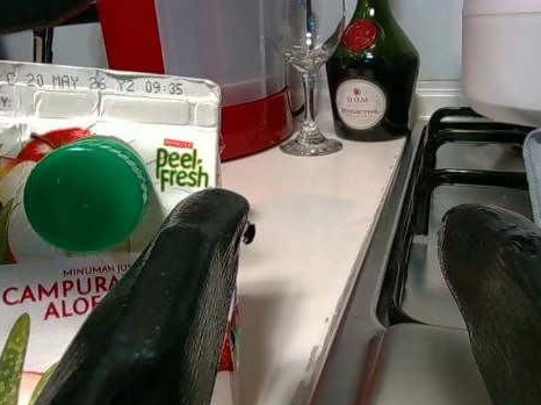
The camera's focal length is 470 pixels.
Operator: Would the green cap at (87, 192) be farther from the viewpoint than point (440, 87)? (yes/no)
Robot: no
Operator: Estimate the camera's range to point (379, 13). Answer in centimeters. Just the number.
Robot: 46.5
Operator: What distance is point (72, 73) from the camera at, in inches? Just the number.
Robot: 5.2
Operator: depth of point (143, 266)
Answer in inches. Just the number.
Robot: 2.8
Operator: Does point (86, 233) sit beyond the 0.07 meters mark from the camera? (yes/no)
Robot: yes
